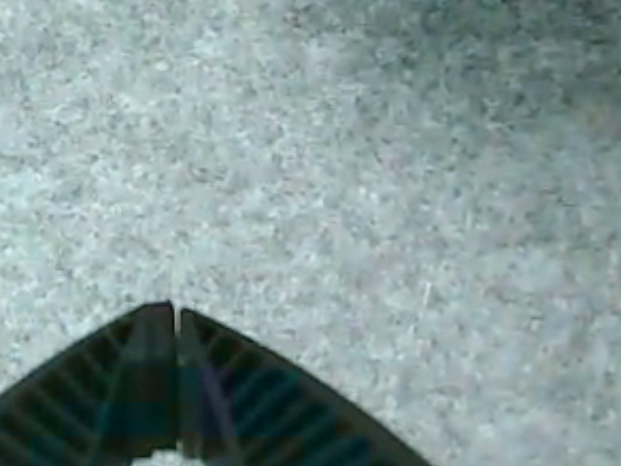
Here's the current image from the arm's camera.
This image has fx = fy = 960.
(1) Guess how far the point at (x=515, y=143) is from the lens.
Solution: 18.5 centimeters.
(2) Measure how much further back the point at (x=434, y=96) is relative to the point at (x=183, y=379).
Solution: 6.9 centimeters.
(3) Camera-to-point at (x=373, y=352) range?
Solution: 20.1 centimeters.
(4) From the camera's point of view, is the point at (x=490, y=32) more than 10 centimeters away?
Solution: Yes.
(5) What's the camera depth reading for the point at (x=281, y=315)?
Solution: 20.1 centimeters.
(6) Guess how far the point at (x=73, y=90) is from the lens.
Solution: 19.3 centimeters.
